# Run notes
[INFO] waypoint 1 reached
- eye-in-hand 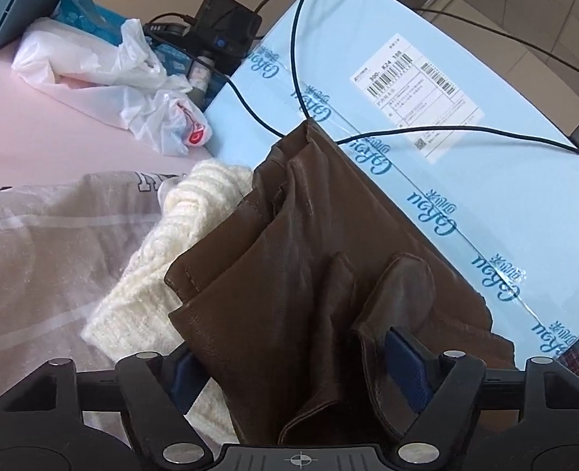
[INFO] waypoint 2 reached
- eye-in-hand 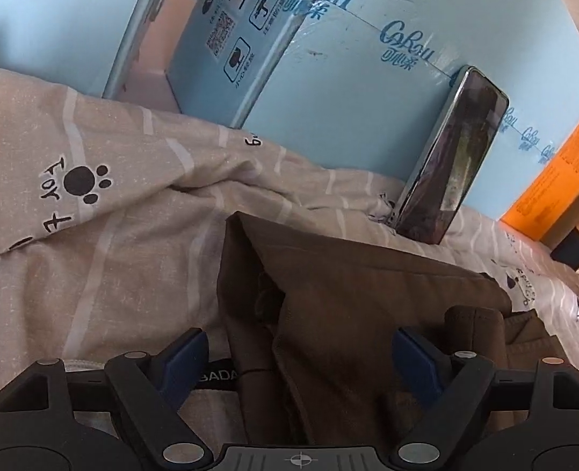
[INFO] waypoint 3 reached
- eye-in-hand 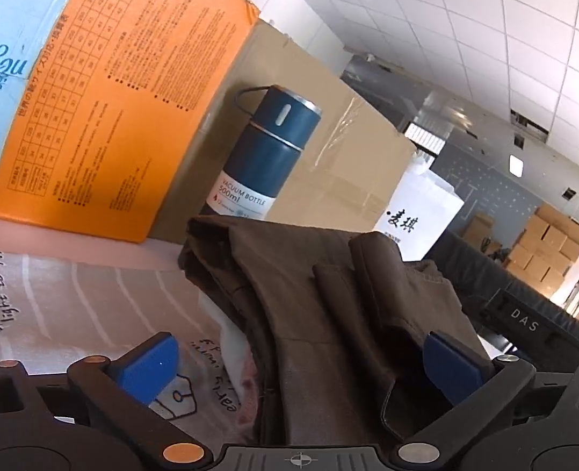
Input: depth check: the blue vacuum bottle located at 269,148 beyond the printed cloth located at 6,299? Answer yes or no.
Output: Yes
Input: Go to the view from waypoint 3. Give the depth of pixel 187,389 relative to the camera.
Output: 24.4cm.
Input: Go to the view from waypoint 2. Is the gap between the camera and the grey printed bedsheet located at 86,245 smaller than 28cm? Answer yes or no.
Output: Yes
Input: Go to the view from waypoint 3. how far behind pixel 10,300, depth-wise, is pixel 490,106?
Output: It's 422.7cm farther away.
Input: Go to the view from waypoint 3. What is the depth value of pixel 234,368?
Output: 26.1cm.
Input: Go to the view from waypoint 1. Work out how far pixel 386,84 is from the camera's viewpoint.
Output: Around 38.3cm.
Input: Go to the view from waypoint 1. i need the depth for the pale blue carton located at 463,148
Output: Roughly 35.0cm.
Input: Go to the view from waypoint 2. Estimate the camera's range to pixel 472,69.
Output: Pixel 472,69 sits about 26.8cm away.
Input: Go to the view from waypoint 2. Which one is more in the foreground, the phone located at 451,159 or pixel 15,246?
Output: That's pixel 15,246.
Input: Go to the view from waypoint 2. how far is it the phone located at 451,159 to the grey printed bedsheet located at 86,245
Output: Estimated: 27.6cm.
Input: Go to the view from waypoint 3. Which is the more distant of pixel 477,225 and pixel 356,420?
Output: Pixel 477,225 is the more distant one.
